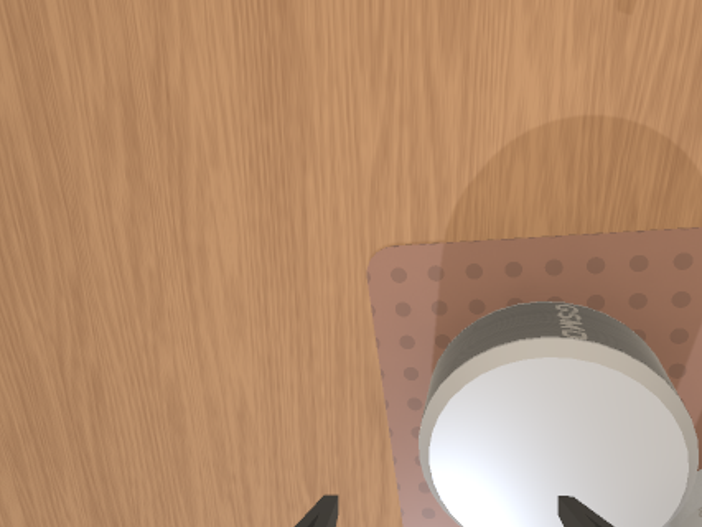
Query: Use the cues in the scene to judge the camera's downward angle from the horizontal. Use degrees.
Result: 65
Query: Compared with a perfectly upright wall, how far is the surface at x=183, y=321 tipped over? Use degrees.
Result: 90
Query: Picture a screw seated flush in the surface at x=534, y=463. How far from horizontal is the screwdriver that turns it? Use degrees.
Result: 90
